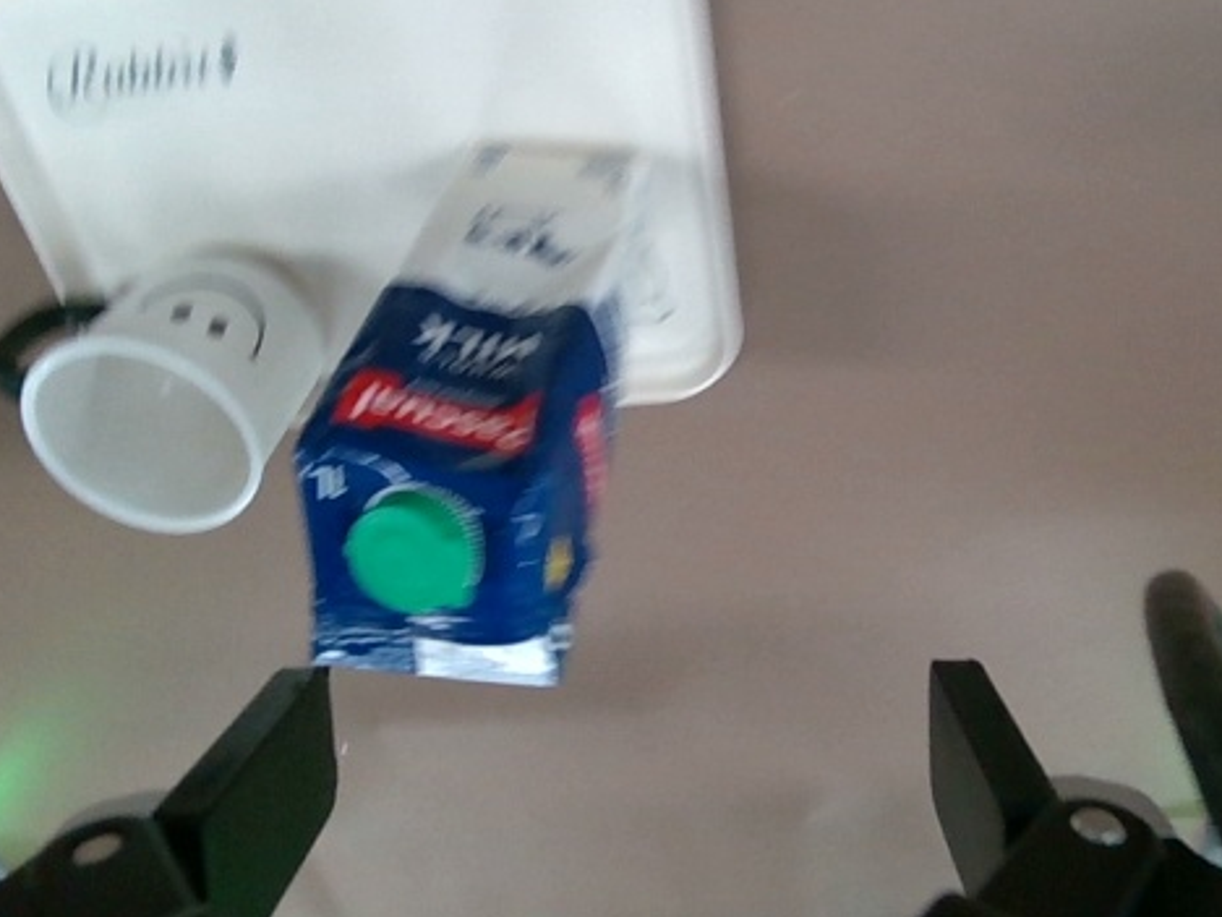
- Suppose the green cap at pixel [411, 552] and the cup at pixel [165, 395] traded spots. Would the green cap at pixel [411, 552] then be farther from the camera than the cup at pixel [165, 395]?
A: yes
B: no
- A
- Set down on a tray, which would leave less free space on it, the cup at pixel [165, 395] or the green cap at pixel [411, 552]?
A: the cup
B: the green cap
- A
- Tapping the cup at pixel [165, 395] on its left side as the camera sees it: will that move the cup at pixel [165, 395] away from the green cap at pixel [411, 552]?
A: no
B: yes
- A
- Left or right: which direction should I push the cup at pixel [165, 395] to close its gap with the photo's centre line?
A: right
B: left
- A
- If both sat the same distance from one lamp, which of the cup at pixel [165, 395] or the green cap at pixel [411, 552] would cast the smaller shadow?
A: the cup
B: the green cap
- B
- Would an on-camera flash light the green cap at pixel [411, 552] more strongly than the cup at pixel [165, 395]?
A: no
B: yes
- B
